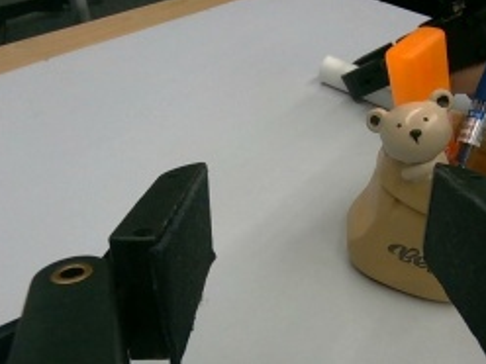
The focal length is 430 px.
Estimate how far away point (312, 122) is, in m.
0.345
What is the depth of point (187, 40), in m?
0.435
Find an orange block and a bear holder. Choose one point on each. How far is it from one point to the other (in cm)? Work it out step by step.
Orange block: pixel (416, 55), depth: about 17.3 cm
Bear holder: pixel (416, 128), depth: about 16.7 cm
Gap in the image plane: about 3.1 cm
Depth gap = 17.3 - 16.7 = 0.6 cm
Straight-line distance = sqrt(gap in the image plane^2 + depth gap^2) = sqrt(3.1^2 + 0.6^2) = 3.2 cm
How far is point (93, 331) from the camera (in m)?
0.059
